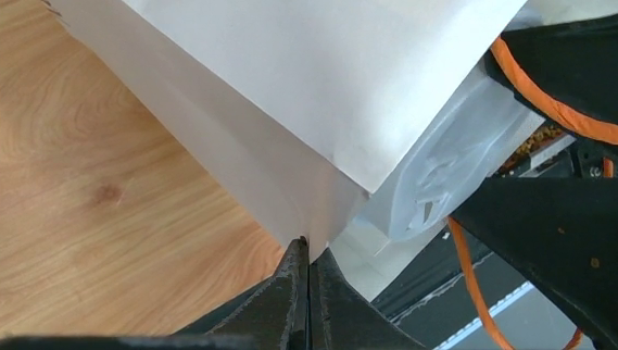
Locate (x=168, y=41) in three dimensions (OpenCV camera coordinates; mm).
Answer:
(-33, -31, 111)

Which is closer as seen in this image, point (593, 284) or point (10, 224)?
point (593, 284)

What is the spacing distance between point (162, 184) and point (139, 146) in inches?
1.20

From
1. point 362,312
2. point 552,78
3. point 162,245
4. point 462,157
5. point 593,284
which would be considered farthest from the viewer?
point 162,245

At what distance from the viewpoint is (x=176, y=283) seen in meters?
0.345

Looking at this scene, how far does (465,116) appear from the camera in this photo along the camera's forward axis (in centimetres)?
12.9

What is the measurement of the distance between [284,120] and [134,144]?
25.1cm

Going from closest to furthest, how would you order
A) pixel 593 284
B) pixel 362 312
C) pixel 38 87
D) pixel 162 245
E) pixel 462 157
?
pixel 362 312, pixel 462 157, pixel 593 284, pixel 38 87, pixel 162 245

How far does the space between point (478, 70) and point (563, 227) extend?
90mm

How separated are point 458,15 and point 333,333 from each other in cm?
6.6

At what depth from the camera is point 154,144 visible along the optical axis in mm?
328

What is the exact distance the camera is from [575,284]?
0.170m

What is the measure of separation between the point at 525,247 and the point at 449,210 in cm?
3.3

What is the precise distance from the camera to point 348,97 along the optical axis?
9.6 cm

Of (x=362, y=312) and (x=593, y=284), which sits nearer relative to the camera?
(x=362, y=312)

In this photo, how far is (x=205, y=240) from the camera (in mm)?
350

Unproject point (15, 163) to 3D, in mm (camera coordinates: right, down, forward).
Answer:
(-186, -7, 298)

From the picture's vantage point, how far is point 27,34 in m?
0.293

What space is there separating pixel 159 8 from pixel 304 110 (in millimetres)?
44

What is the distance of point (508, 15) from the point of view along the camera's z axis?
0.326 feet

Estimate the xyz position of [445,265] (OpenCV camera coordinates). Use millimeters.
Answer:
(128, 85, 435)

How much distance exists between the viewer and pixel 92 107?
1.021 feet

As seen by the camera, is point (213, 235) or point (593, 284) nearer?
point (593, 284)
